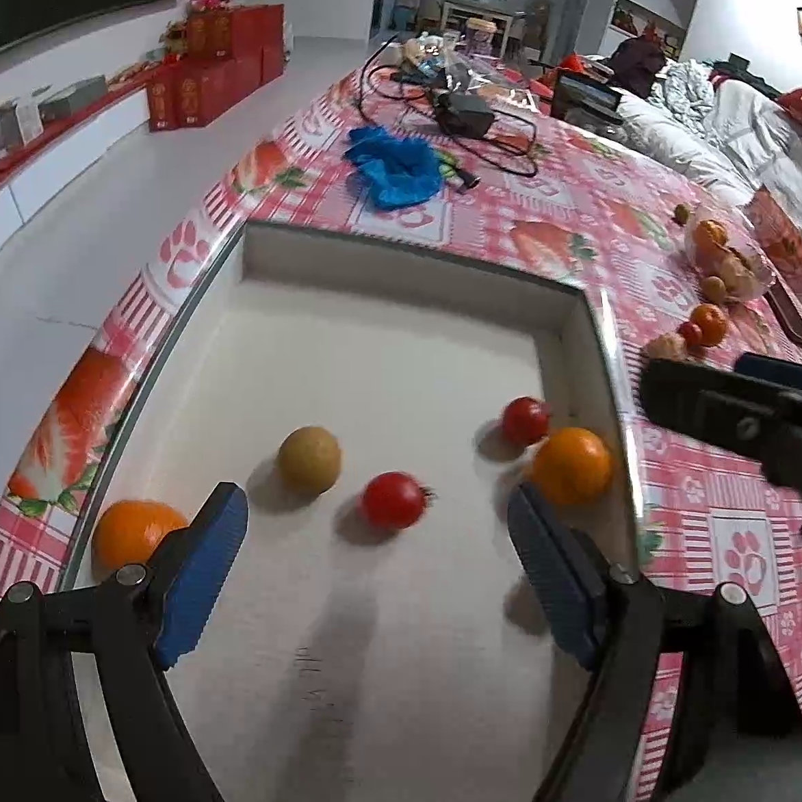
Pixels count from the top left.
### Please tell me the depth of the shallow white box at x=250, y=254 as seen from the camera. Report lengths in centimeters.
Estimated at 23.5 centimeters.

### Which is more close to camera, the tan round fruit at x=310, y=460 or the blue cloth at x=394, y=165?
Looks like the tan round fruit.

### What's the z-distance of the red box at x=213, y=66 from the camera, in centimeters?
I'd estimate 155.1 centimeters.

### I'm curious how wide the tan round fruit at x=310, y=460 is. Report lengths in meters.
Looks like 0.026 meters.

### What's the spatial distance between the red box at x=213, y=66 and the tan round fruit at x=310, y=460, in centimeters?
My estimate is 226.1 centimeters.

